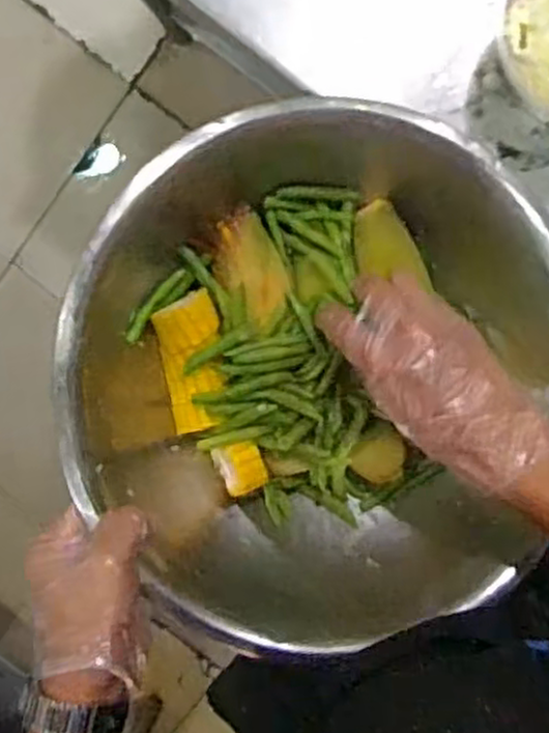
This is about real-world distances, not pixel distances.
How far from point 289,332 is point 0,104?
46.82 inches

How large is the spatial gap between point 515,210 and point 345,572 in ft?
1.007

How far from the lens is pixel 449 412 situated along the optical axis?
47.0 cm

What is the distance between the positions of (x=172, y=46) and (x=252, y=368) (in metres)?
1.023

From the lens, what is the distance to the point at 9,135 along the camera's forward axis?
5.063 ft

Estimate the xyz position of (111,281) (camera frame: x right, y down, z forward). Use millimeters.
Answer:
(-108, -56, 523)

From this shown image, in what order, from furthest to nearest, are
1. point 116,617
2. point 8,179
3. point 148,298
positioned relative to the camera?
point 8,179
point 148,298
point 116,617

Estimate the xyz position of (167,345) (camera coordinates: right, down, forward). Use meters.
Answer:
(-0.077, -0.015, 0.567)

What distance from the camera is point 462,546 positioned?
597 mm

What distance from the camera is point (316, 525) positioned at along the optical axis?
625 mm

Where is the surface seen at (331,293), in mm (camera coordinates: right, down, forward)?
(42, -52, 565)

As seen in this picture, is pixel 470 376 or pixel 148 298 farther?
pixel 148 298

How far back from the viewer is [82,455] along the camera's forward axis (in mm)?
501

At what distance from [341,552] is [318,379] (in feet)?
0.483

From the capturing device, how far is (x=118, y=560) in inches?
18.47

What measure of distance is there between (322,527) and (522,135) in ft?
1.141

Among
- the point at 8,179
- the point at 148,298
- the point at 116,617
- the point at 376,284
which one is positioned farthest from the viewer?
the point at 8,179

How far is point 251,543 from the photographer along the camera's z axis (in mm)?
615

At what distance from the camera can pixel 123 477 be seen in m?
0.571

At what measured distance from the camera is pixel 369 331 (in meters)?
0.498

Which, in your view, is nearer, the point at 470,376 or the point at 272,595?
the point at 470,376

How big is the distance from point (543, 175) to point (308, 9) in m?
0.227
